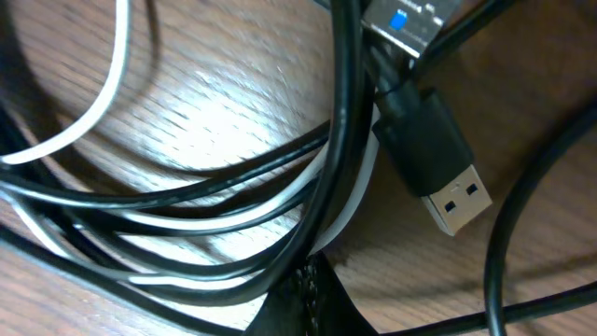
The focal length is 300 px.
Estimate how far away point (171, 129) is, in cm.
9.1
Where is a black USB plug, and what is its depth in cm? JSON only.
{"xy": [415, 130], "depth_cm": 7.1}
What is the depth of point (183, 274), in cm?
9.9
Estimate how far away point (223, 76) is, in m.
0.084
